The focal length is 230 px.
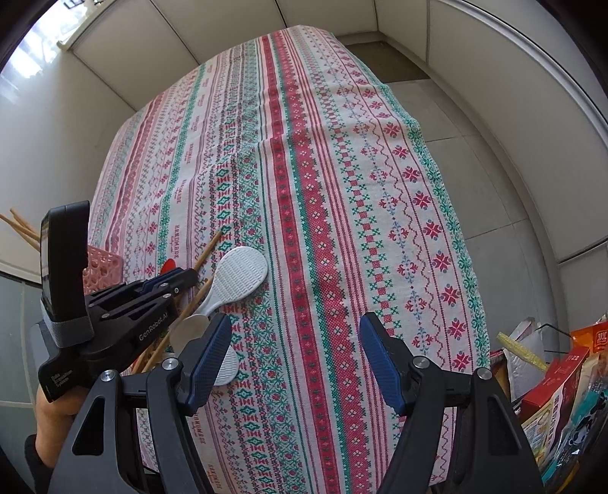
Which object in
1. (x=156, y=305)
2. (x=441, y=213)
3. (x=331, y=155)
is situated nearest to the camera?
(x=156, y=305)

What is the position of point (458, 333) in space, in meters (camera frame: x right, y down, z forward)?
(0.132, 0.063, 0.150)

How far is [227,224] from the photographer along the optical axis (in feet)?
0.768

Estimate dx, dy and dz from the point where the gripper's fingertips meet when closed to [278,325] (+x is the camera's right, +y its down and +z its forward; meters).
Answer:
(-0.017, 0.022, 0.064)

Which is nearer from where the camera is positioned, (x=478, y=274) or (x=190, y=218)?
(x=190, y=218)

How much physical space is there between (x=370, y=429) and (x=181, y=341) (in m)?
0.196

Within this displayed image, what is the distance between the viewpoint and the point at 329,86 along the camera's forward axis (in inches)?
9.84

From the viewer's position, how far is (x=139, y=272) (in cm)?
25.7

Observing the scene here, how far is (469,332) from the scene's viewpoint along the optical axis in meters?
0.147

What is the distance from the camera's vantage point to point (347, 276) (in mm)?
189

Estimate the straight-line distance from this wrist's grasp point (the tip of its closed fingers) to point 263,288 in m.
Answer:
0.083

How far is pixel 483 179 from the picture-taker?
1.519 feet

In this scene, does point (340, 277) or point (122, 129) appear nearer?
point (340, 277)

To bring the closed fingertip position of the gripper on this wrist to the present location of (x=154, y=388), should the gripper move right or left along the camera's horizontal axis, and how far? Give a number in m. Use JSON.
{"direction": "left", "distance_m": 0.048}

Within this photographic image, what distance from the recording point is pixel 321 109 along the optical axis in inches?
9.76

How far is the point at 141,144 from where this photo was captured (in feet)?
1.177

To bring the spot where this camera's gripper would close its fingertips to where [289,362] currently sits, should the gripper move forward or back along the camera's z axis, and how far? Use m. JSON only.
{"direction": "forward", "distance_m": 0.055}

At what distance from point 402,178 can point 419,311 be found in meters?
0.121

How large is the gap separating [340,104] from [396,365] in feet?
0.938

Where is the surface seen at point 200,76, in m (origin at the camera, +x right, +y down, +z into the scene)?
(-0.218, -0.408, 0.375)

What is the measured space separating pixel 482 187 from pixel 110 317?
2.464 ft

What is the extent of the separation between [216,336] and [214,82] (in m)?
0.470

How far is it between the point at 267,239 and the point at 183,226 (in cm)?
11.4

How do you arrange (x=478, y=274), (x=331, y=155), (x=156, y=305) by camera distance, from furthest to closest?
(x=478, y=274), (x=331, y=155), (x=156, y=305)

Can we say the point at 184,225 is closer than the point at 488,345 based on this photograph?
No

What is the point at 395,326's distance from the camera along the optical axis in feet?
0.555

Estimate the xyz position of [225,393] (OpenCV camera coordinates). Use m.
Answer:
(-0.070, 0.133, 0.191)
